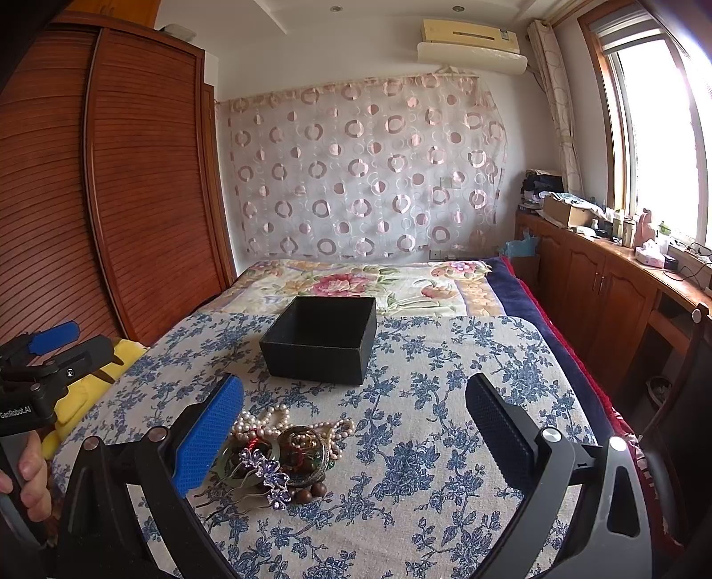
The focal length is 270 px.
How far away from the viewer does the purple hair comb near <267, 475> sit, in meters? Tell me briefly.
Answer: Roughly 0.19 metres from the viewpoint.
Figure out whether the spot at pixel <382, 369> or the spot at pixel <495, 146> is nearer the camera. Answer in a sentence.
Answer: The spot at pixel <382, 369> sits closer.
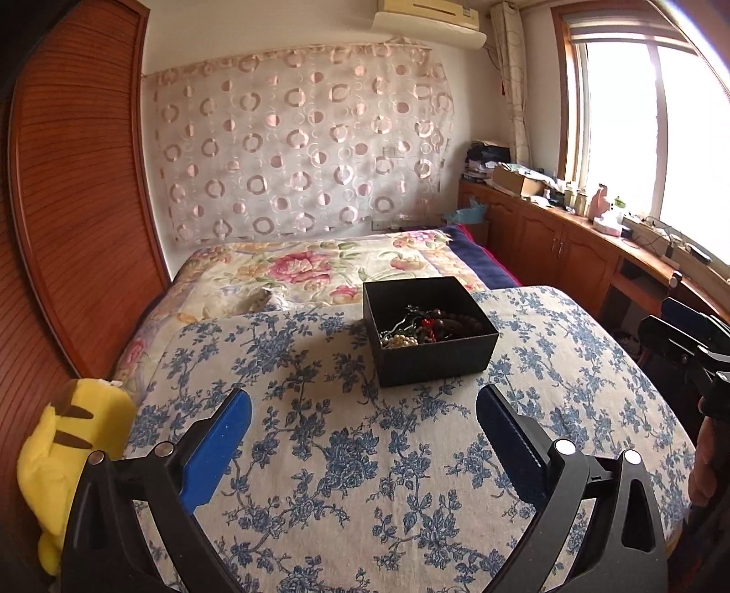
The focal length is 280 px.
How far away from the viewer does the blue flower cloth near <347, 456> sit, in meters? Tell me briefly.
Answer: Roughly 0.22 metres from the viewpoint.
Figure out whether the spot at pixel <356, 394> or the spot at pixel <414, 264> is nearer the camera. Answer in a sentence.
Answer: The spot at pixel <356, 394> sits closer.
